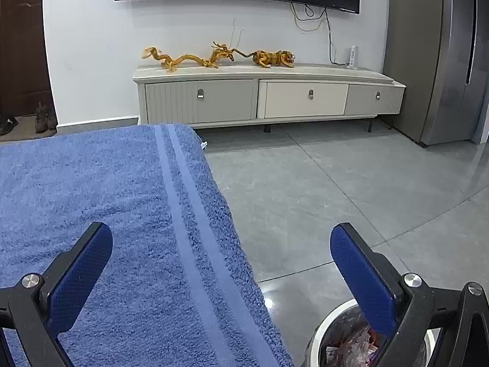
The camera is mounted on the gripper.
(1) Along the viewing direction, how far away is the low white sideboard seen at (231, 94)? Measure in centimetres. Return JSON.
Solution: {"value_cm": 134.0}
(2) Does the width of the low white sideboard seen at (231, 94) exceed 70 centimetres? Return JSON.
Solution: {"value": false}
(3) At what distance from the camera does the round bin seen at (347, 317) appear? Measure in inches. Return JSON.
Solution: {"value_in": 14.3}
